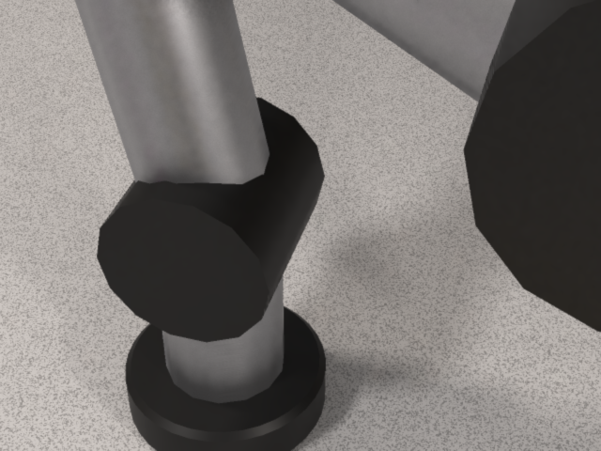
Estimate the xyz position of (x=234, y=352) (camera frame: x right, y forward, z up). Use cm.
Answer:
(-3.8, 59.8, -7.3)

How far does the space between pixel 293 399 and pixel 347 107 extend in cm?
38.5

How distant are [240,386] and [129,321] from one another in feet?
0.47

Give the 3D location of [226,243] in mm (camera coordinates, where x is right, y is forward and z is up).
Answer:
(-37, 518, -9)

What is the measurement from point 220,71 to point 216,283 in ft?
0.36

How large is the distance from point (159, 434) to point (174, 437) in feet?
0.04

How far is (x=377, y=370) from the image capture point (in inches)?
27.21

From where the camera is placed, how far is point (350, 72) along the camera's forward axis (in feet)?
3.25

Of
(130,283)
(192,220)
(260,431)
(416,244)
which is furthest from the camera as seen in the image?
(416,244)

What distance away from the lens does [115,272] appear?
0.56 meters

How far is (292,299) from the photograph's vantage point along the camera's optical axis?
74.5 cm

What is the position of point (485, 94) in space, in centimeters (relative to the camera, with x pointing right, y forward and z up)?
(4.0, 22.6, 2.9)

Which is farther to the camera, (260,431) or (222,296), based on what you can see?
(260,431)

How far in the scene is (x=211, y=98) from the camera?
1.648 ft

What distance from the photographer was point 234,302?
54.2cm

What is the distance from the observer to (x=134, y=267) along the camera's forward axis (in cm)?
54.8

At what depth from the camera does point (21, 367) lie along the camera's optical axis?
0.69 metres

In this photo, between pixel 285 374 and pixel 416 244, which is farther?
pixel 416 244

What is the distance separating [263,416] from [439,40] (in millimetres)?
378

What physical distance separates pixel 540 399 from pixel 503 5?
1.508 ft

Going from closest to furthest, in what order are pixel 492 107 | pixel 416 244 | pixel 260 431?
pixel 492 107
pixel 260 431
pixel 416 244

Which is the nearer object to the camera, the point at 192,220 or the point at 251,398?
the point at 192,220

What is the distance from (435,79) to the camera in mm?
981
